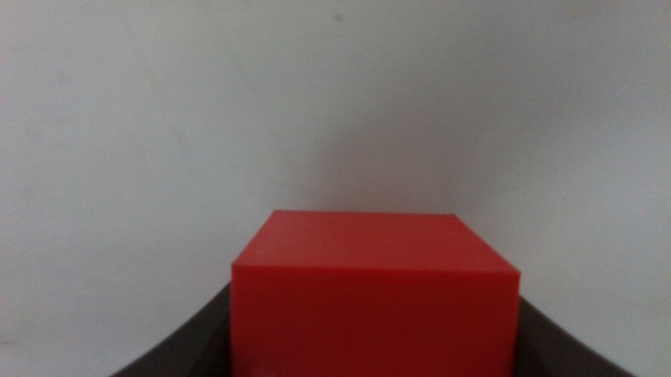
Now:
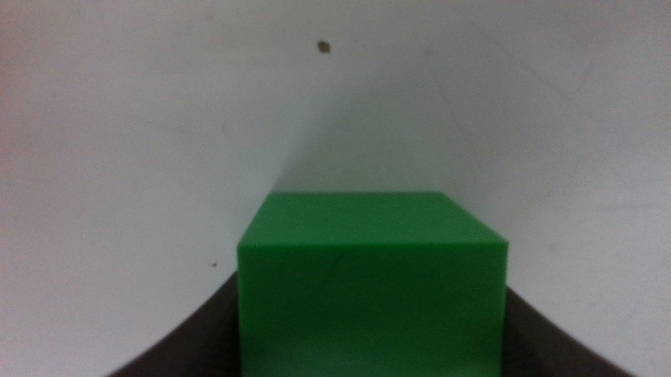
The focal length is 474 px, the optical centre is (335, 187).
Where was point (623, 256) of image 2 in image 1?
out of view
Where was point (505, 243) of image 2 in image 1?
moved
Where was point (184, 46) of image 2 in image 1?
[633, 232]
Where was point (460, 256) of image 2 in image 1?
moved
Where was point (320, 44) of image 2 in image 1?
out of view
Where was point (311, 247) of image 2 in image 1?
moved
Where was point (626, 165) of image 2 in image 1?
out of view
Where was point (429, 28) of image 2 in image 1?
out of view
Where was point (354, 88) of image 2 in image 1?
out of view
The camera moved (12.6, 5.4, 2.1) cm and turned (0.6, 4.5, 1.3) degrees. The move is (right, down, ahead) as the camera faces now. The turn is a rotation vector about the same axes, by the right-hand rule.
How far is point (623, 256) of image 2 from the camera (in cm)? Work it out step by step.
Match in image 1: out of view, so can't triangulate
Estimated depth ≈ 15.6 cm
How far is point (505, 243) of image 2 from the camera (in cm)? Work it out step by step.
Match in image 1: it moved, so can't triangulate
Estimated depth ≈ 9.8 cm
